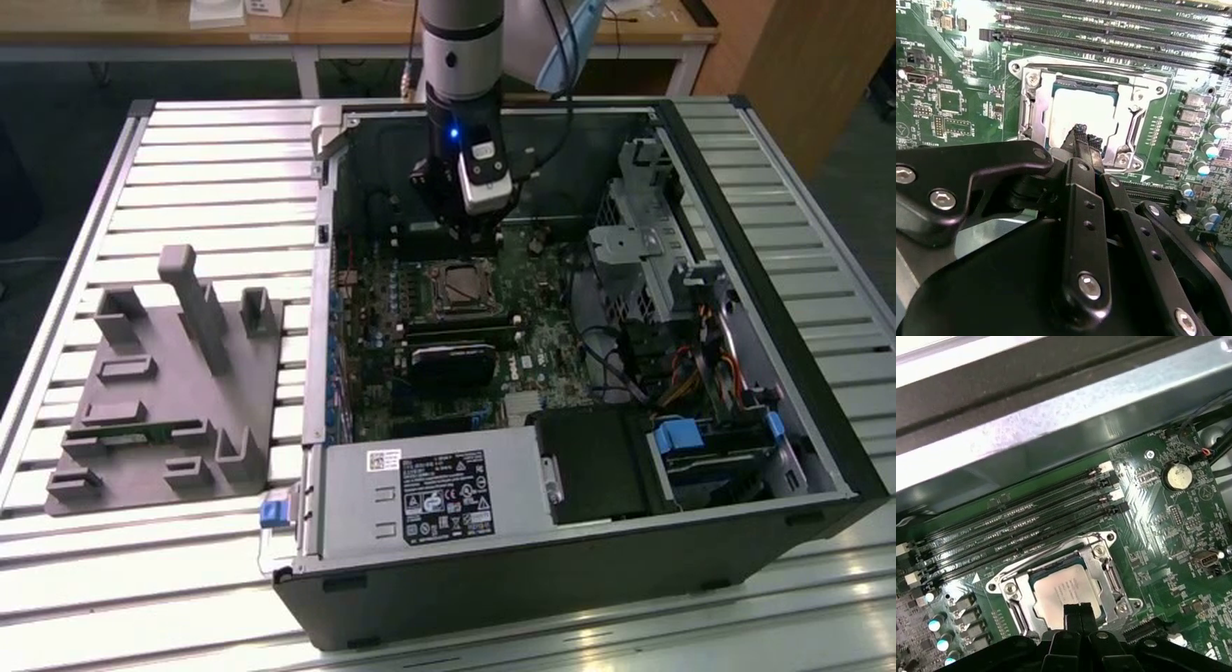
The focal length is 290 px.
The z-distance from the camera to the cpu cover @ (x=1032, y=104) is 190 mm.
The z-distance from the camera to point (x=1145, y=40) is 170 mm.
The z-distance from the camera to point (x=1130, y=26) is 166 mm.
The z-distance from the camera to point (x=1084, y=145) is 149 mm.
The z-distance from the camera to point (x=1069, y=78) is 182 mm.
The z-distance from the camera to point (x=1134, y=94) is 182 mm.
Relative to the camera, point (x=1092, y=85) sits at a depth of 183 mm.
